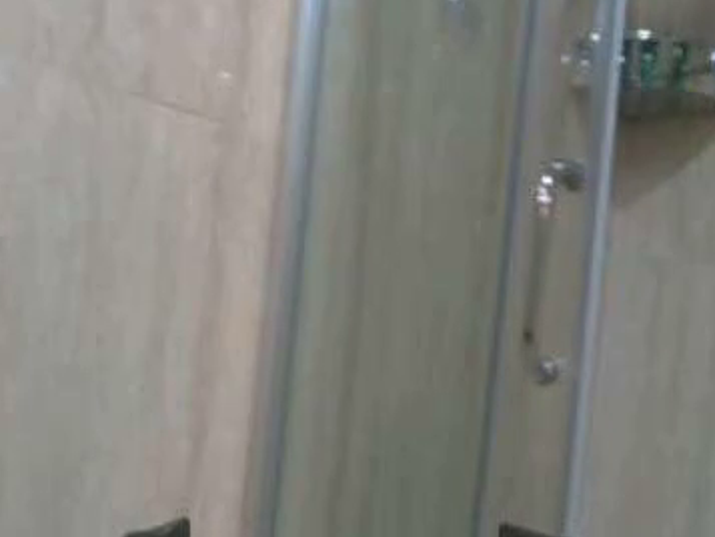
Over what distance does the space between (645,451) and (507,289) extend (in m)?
0.843

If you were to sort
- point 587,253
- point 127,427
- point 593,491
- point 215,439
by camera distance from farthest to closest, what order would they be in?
point 593,491 → point 215,439 → point 127,427 → point 587,253

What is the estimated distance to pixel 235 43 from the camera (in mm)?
891

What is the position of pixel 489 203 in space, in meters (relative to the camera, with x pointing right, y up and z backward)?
(0.134, 0.049, -0.676)

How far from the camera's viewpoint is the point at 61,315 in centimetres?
75.1

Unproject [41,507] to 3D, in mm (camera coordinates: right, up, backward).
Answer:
(-377, -213, -739)

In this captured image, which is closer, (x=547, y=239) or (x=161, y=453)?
(x=547, y=239)

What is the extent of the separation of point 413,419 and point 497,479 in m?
0.119

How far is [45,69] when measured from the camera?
29.00 inches

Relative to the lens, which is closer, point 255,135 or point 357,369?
point 357,369

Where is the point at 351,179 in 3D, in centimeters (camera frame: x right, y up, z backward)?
(-0.8, 9.1, -89.8)

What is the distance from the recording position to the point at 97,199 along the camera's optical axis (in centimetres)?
77.7

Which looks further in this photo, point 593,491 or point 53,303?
point 593,491

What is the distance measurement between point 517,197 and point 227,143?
0.418 m

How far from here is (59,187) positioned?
74.8 centimetres

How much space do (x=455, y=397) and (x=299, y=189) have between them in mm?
356

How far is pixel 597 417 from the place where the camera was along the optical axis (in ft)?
4.540

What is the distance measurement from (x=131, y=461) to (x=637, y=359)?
1.023m

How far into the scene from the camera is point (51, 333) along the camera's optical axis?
0.745 meters

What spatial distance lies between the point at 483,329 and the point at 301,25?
45.8cm

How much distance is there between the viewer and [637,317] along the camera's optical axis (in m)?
1.371

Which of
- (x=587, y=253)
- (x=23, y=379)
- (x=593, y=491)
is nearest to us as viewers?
(x=587, y=253)

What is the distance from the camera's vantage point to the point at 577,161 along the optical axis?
0.638 meters
